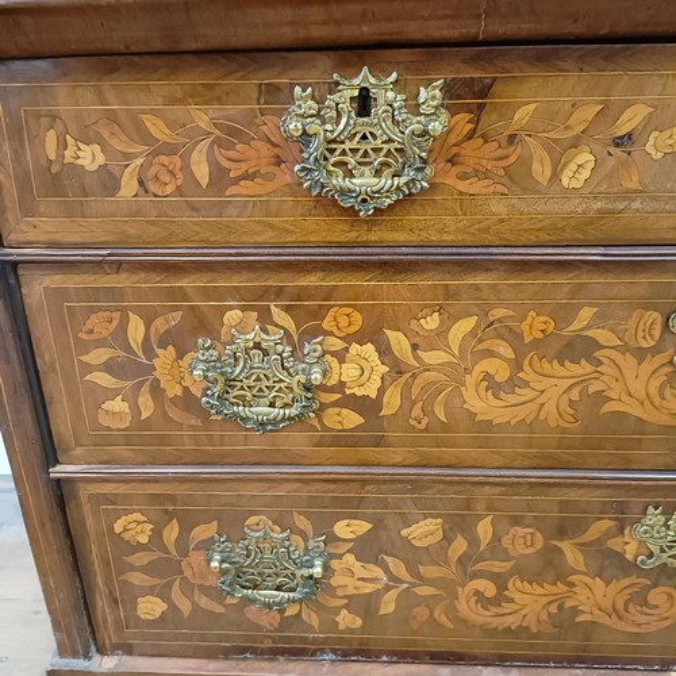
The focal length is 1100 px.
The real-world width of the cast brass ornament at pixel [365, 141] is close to 12.4cm.
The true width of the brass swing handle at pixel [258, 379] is 11.3cm.
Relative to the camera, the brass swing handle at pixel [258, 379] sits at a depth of 97.1cm.
